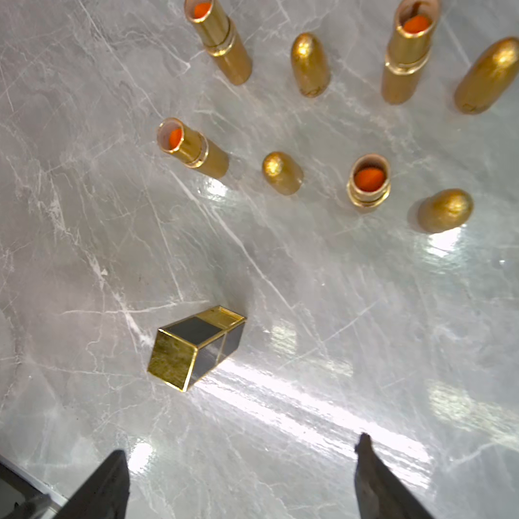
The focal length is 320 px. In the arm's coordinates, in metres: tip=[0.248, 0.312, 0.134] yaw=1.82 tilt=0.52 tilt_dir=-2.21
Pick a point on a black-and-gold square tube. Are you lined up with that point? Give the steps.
Black-and-gold square tube: at (199, 340)
Spot straight below the gripper: (308, 355)
Error right in the picture ≈ -0.045 m
Error up in the picture ≈ 0.020 m
Picture right, in the arm's axes = (cos(yaw), sin(yaw)) = (cos(1.82), sin(1.82)) = (-0.247, 0.969)
Picture up, in the arm's axes = (-sin(yaw), cos(yaw)) = (-0.969, -0.247)
Move = error right × picture right + error up × picture up = -0.045 × (-0.247, 0.969) + 0.020 × (-0.969, -0.247) = (-0.008, -0.049) m
Target = tip + move = (0.248, 0.312) + (-0.008, -0.049) = (0.240, 0.263) m
Distance to move = √((-0.008)² + (-0.049)²) = 0.050 m
Lined up (within 0.02 m)? 0.050 ≥ 0.02, so no
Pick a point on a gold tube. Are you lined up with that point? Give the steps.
Gold tube: at (488, 79)
Spot straight below the gripper: (308, 355)
Error right in the picture ≈ 0.081 m
Error up in the picture ≈ 0.133 m
Picture right, in the arm's axes = (cos(yaw), sin(yaw)) = (cos(1.82), sin(1.82)) = (-0.247, 0.969)
Picture up, in the arm's axes = (-sin(yaw), cos(yaw)) = (-0.969, -0.247)
Move = error right × picture right + error up × picture up = 0.081 × (-0.247, 0.969) + 0.133 × (-0.969, -0.247) = (-0.149, 0.046) m
Target = tip + move = (0.248, 0.312) + (-0.149, 0.046) = (0.099, 0.358) m
Distance to move = √((-0.149)² + 0.046²) = 0.156 m
Lined up (within 0.02 m)? 0.156 ≥ 0.02, so no
